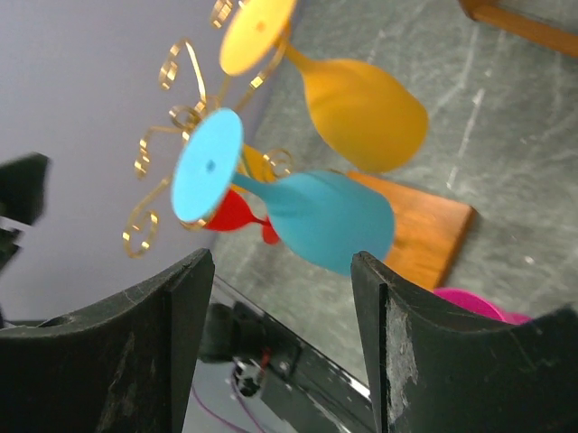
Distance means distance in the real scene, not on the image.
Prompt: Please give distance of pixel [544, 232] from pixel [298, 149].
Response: ~454 mm

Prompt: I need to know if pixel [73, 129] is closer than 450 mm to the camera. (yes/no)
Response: No

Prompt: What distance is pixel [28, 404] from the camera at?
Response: ~53 mm

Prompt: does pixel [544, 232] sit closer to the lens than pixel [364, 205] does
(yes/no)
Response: No

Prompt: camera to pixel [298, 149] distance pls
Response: ~718 mm

